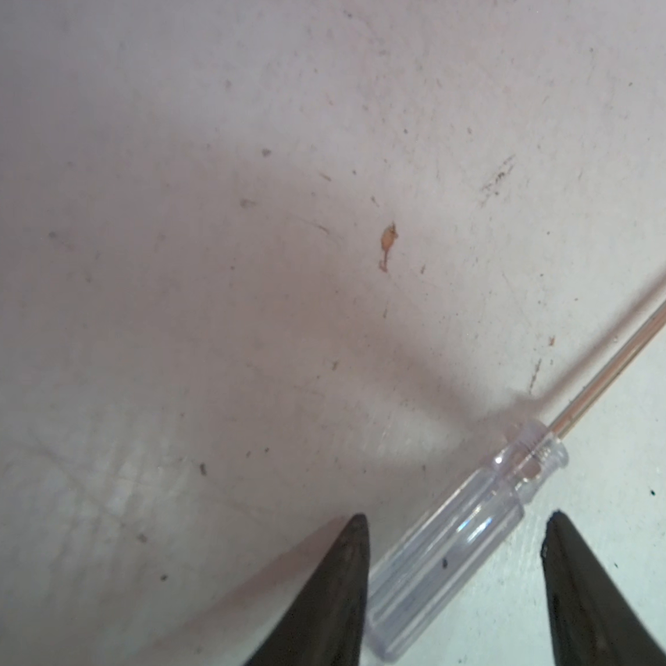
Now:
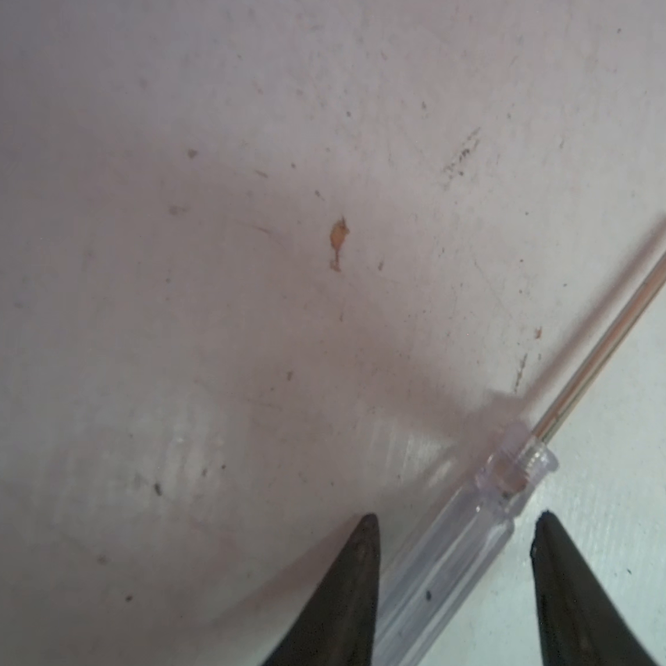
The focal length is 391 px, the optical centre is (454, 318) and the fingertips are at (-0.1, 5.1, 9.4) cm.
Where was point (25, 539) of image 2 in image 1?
[68, 513]
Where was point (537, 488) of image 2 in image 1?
[546, 481]
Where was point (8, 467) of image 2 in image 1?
[60, 440]
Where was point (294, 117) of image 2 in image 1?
[358, 129]
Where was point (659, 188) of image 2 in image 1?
[656, 220]
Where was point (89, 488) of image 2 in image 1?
[137, 465]
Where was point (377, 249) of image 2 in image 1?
[421, 254]
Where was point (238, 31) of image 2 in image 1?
[316, 47]
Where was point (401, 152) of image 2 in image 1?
[448, 169]
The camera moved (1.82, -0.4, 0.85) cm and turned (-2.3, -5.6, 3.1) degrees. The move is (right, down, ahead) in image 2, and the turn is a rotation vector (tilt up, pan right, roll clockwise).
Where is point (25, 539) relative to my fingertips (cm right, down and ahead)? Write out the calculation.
Same point in image 1: (68, 513)
Lens distortion: small
Without the rotation = (68, 513) rotated by (2.3, 5.6, -3.1) degrees = (152, 496)
Parallax in x = 152 − 25 = 127 px
Pixels from centre = 152 − 454 = -302 px
Depth = (focal length × move right − pixels from centre × move ahead) ÷ parallax = (391 × 1.82 − (-302) × 0.85) ÷ 127 = (711.62 − (-256.7)) ÷ 127 = 968.32 ÷ 127 = 7.6 cm
Right of the camera ≈ -8.4 cm
Down from the camera ≈ 4.0 cm
From the fingertips = (right, down, depth) − fingertips = (-8.4, 4.0, 7.6) − (-0.1, 5.1, 9.4) = (-8.3, -1.1, -1.8) cm
If I closed now, would that point be between the fingertips? no
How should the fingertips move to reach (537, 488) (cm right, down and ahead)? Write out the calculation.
Same point in image 1: (546, 481)
Lens distortion: small
Without the rotation = (546, 481) rotated by (2.3, 5.6, -3.1) degrees = (594, 461)
Parallax in x = 594 − 537 = 57 px
Pixels from centre = 594 − 454 = 140 px
Depth = (focal length × move right − pixels from centre × move ahead) ÷ parallax = (391 × 1.82 − 140 × 0.85) ÷ 57 = (711.62 − 119) ÷ 57 = 592.62 ÷ 57 = 10.4 cm
Right of the camera ≈ 2.2 cm
Down from the camera ≈ 4.2 cm
From the fingertips = (right, down, depth) − fingertips = (2.2, 4.2, 10.4) − (-0.1, 5.1, 9.4) = (2.3, -0.9, 1.0) cm
If I closed now, would that point be between the fingertips? maybe
